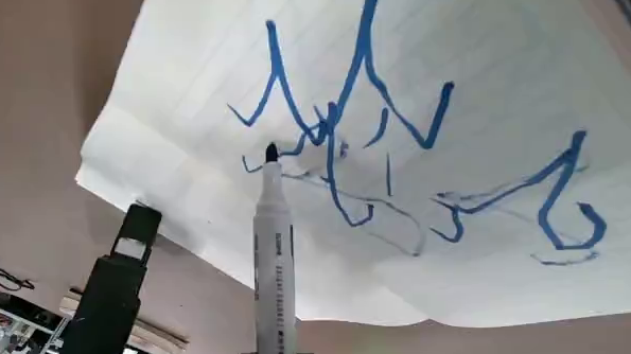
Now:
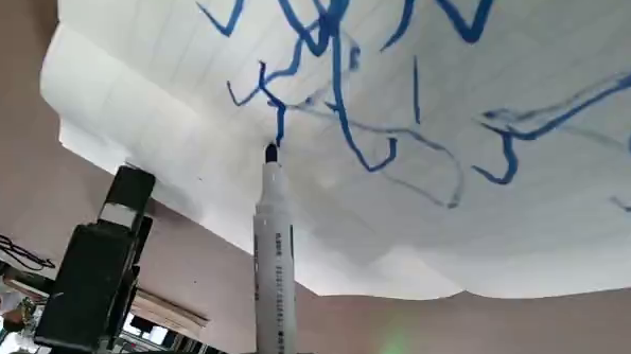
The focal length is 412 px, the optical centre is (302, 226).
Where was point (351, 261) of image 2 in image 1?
[333, 293]
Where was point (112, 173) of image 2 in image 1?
[124, 210]
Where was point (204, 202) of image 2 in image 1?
[205, 237]
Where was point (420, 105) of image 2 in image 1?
[391, 184]
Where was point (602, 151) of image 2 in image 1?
[520, 223]
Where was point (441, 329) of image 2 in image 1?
[411, 353]
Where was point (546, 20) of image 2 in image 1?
[474, 143]
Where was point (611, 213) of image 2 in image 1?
[532, 266]
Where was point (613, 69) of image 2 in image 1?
[519, 175]
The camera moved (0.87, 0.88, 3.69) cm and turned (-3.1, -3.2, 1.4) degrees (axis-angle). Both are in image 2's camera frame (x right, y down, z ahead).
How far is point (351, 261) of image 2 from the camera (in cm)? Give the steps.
Match in image 1: (333, 293)
Lens distortion: small
Corrected for the turn = (333, 293) rotated by (3.1, 3.2, -1.4) degrees = (357, 270)
Parallax in y = 270 - 261 = 9 px, too small to triangulate
Depth ≈ 23.4 cm
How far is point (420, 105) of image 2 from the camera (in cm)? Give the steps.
Match in image 1: (391, 184)
Lens distortion: small
Corrected for the turn = (391, 184) rotated by (3.1, 3.2, -1.4) degrees = (415, 158)
Parallax in y = 158 - 105 = 53 px
Pixels from centre = 158 - 226 = -68 px
Depth = (focal length × move down - pixels from centre × move ahead) / parallax = (412 × 0.88 - (-68) × 3.69) / 53 = (362.56 - (-250.92)) / 53 = 613.48 / 53 = 11.6 cm
